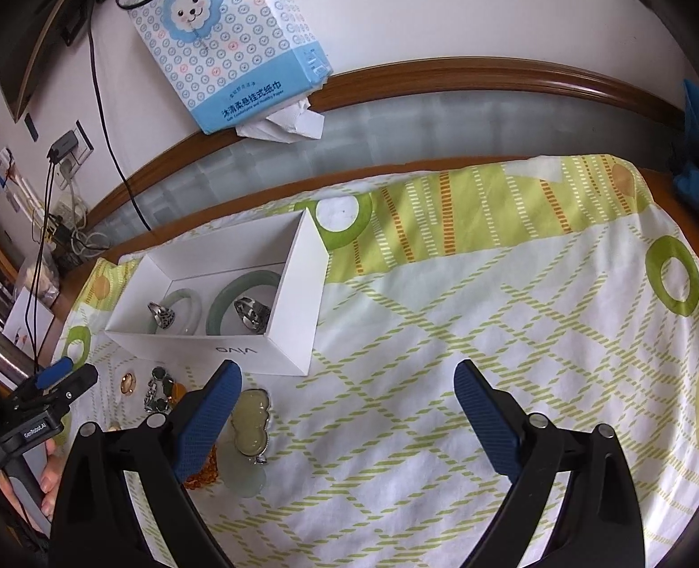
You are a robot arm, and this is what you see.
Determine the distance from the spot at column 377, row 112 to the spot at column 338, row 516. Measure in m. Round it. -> Looks like 0.39 m.
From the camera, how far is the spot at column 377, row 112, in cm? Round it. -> Estimated at 30 cm.
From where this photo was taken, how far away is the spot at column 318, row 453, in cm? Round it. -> 12 cm.
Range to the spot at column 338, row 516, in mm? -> Estimated at 95 mm.
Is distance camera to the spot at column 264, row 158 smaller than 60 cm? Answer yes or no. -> Yes.
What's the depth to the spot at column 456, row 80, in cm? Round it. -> That's 22 cm.
